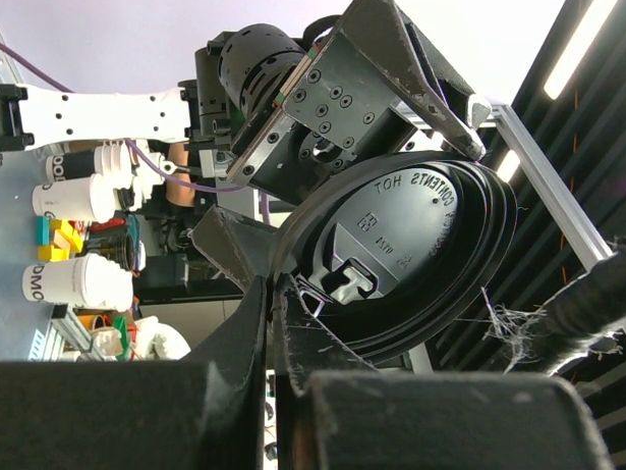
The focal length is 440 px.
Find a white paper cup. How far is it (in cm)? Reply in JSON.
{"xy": [74, 199], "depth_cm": 78.5}
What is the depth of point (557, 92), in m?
2.574
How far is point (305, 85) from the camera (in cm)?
19.3
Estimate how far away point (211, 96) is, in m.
0.334
